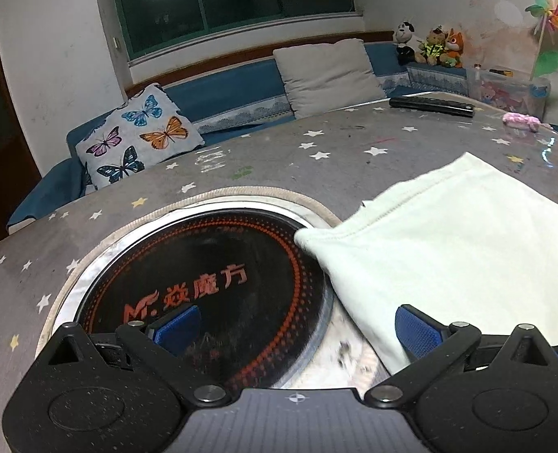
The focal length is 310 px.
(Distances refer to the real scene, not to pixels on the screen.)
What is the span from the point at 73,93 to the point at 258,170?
1.872m

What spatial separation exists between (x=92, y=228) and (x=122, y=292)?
0.566ft

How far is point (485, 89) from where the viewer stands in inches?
45.47

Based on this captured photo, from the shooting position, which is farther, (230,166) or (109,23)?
(109,23)

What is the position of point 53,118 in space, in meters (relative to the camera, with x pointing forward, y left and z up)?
(1.490, 1.505, 0.716)

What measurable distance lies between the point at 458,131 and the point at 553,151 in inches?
6.15

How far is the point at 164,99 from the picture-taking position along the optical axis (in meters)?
1.465

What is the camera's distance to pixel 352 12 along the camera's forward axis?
88.65 inches

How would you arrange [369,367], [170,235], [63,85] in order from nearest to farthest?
[369,367]
[170,235]
[63,85]

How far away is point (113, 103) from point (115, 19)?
0.833m

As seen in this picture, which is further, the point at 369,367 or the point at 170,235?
the point at 170,235

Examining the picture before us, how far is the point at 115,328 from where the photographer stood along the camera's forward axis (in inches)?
8.44

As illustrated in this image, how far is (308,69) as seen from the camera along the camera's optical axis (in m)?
1.592

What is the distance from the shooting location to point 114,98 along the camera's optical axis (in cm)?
160.6

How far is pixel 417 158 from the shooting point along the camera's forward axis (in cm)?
32.7

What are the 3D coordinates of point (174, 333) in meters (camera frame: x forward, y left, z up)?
(0.112, 0.043, -0.043)

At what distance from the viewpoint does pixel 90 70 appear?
4.733 ft

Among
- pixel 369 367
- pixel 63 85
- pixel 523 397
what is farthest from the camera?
pixel 63 85

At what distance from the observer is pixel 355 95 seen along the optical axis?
164.0cm

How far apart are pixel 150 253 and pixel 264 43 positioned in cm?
242.1

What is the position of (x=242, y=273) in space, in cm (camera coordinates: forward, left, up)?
(24.0, 3.0, -3.8)

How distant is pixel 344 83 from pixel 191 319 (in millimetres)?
1789

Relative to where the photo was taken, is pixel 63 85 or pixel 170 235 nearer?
pixel 170 235
